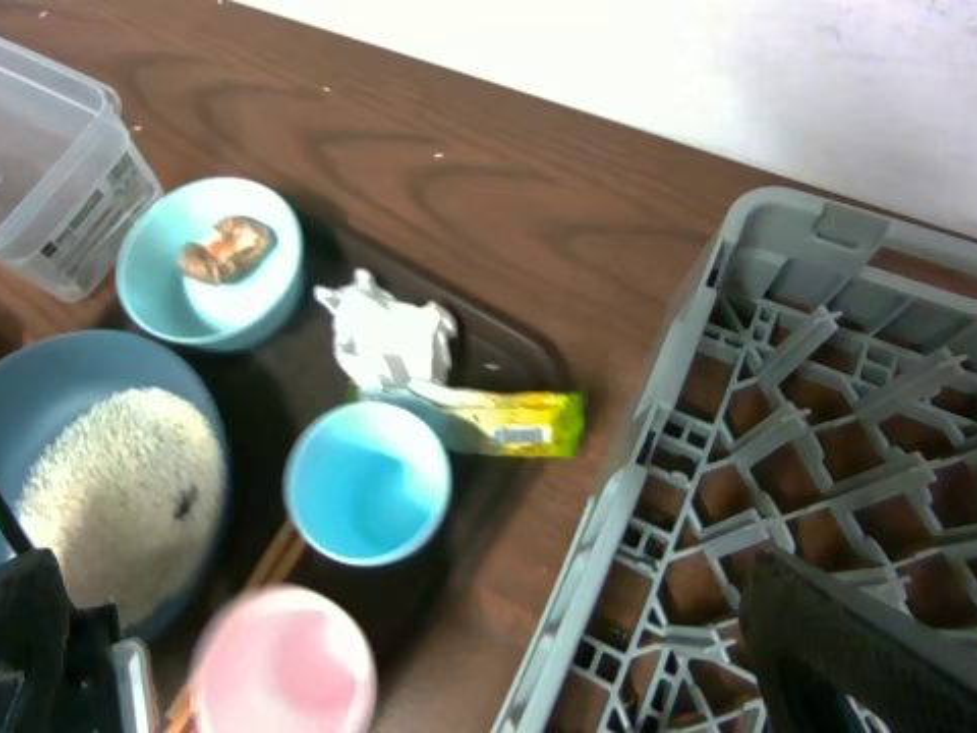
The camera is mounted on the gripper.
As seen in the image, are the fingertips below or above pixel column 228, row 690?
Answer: above
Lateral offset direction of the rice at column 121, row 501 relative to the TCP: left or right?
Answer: left
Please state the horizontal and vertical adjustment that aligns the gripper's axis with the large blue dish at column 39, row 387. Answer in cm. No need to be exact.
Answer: left by 24 / down by 12
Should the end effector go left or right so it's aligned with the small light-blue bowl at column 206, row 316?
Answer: left
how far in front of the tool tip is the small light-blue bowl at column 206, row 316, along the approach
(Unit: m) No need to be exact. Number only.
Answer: 0.35
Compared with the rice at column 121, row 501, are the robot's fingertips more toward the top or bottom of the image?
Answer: bottom
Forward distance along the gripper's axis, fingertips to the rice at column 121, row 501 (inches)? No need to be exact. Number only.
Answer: 10
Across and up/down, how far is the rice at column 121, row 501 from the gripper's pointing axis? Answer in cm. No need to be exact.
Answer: left by 18 / down by 18
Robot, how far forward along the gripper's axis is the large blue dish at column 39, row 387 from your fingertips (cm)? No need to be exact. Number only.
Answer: 30
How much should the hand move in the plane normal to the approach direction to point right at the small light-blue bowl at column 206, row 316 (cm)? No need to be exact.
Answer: left by 14 / down by 9
